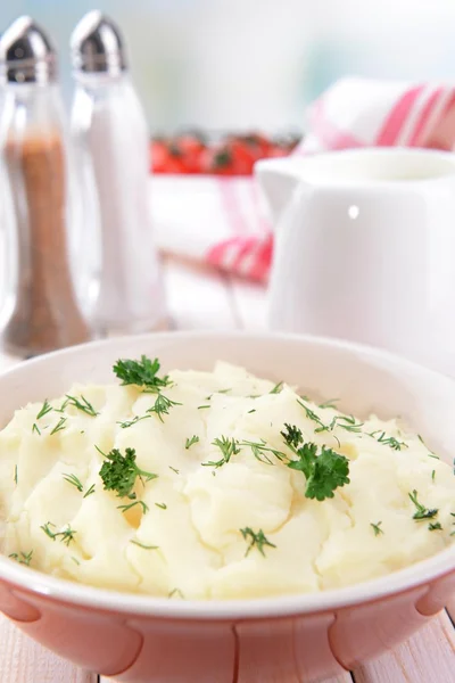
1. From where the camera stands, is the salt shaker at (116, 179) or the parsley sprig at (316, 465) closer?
The parsley sprig is nearer.
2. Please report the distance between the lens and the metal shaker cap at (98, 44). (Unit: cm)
I'd say 59.1 cm.
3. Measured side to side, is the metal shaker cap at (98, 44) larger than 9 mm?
yep
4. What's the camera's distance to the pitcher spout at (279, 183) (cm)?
Depth: 54.3 cm.
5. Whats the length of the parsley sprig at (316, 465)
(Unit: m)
0.022 m or so.
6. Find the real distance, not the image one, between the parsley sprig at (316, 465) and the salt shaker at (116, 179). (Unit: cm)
I get 24.9 cm.
